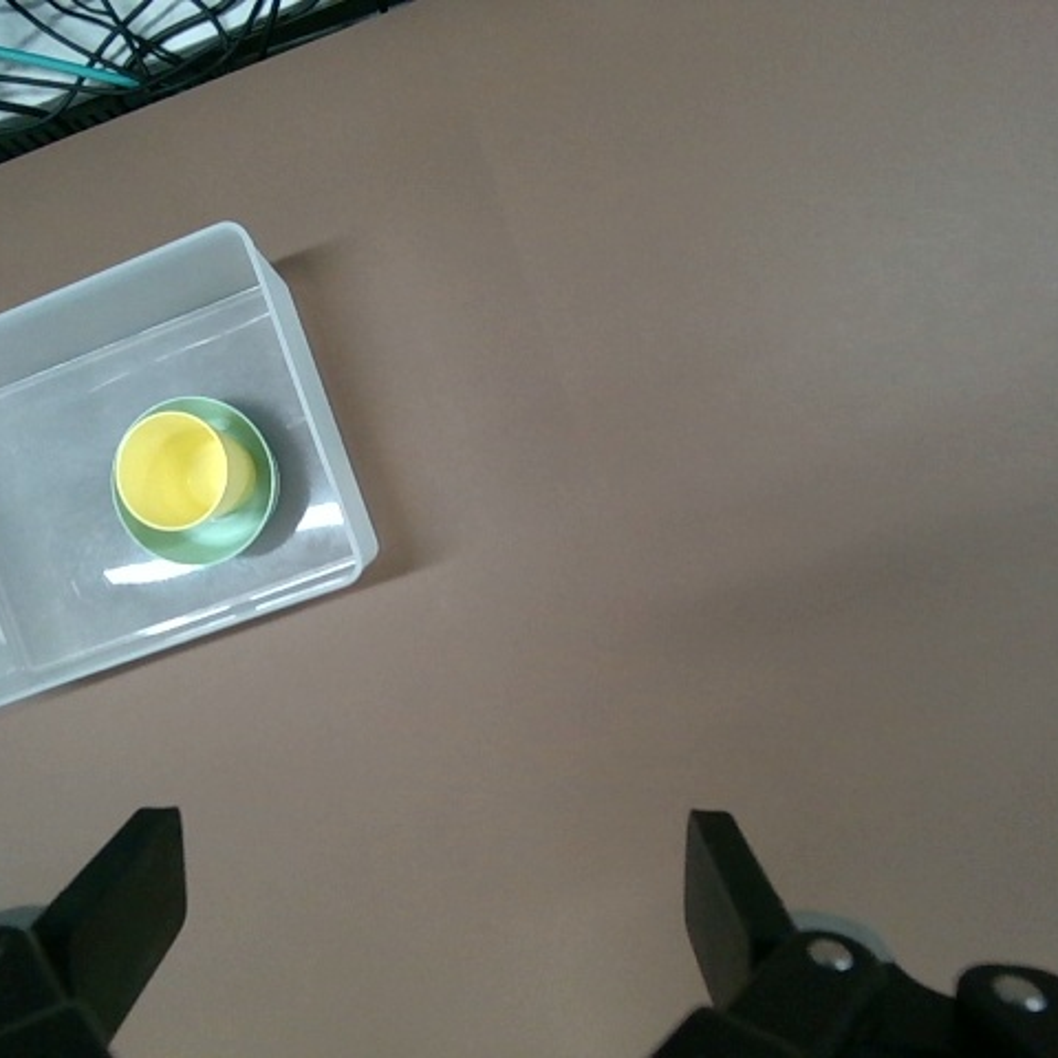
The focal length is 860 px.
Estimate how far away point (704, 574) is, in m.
0.614
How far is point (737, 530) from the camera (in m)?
0.610
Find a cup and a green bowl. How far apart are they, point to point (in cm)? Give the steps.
Cup: pixel (186, 474), depth ≈ 58.5 cm
Green bowl: pixel (201, 545), depth ≈ 59.3 cm
Gap in the image plane ≈ 4.9 cm
Depth gap = 59.3 − 58.5 = 0.8 cm
Distance = √(gap in the image plane² + depth gap²) = √(4.9² + 0.8²) = 5.0 cm
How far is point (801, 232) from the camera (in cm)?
59.6
